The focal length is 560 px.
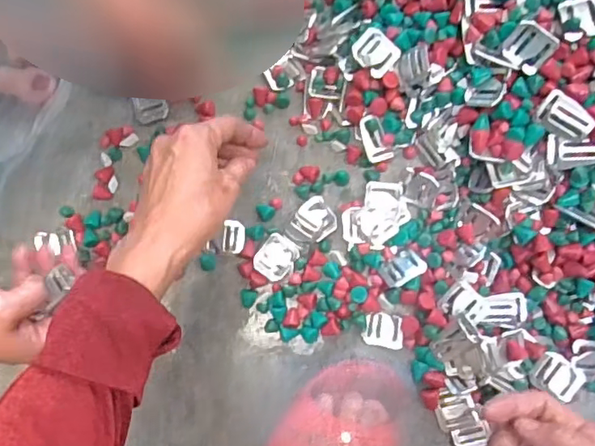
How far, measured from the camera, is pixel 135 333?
30.5 cm

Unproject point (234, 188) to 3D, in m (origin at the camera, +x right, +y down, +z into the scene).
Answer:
(-0.043, -0.023, 0.377)

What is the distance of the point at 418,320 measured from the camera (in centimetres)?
46.5

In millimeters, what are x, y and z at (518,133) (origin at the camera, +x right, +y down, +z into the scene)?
(169, -68, 435)

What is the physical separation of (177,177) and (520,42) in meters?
0.278

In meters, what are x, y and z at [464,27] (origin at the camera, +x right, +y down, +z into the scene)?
(0.129, -0.151, 0.441)

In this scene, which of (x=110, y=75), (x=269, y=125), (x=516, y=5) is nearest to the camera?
(x=516, y=5)

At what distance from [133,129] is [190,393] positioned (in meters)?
0.236

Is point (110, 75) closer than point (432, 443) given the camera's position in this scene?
No

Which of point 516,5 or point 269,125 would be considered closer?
point 516,5

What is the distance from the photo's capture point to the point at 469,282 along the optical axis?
18.10 inches

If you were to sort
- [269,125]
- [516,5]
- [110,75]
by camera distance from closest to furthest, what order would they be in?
[516,5], [269,125], [110,75]

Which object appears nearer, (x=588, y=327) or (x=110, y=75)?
(x=588, y=327)

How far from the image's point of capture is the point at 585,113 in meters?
0.416

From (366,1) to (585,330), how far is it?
324 mm

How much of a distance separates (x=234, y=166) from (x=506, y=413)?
0.235 m

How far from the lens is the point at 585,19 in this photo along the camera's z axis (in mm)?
414

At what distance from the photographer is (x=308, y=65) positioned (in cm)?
49.7

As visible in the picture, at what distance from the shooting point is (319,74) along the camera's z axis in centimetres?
49.2

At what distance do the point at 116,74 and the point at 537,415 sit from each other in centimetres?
54.4

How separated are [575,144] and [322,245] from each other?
0.209 meters

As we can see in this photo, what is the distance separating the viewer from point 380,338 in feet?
1.518

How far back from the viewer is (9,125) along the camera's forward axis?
479 mm
